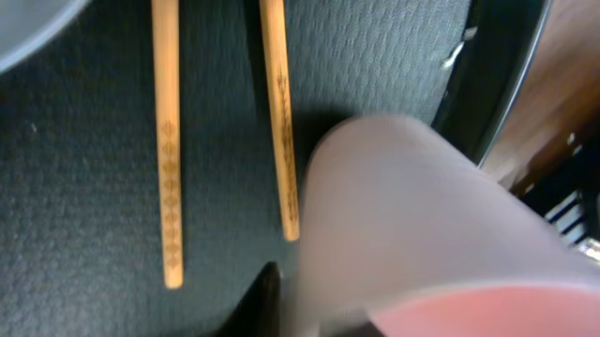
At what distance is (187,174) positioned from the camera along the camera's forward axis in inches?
4.73

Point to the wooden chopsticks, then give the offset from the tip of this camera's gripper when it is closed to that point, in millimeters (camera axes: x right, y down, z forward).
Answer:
(169,140), offset (-46, -44, 14)

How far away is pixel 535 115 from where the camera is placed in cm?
17.2

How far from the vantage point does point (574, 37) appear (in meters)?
0.159

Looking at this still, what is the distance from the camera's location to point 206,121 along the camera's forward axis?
0.114 metres

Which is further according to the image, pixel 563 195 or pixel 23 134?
pixel 563 195

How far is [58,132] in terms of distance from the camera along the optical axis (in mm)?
101

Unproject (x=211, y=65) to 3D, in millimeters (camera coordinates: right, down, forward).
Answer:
(-32, -37, 107)

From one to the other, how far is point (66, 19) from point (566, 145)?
0.256 metres

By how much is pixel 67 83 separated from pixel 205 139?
0.152ft

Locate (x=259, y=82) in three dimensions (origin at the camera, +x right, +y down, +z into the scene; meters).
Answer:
(-0.016, -0.033, 0.115)

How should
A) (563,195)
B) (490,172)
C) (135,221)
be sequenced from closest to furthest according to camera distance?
(135,221) → (490,172) → (563,195)

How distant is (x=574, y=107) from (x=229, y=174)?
20.3 centimetres

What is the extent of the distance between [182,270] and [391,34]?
0.442ft

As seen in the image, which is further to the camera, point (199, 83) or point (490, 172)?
point (490, 172)

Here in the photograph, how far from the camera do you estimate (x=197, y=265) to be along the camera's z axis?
0.451 feet

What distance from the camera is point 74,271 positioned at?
12.2cm

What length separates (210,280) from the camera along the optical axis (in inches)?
5.62
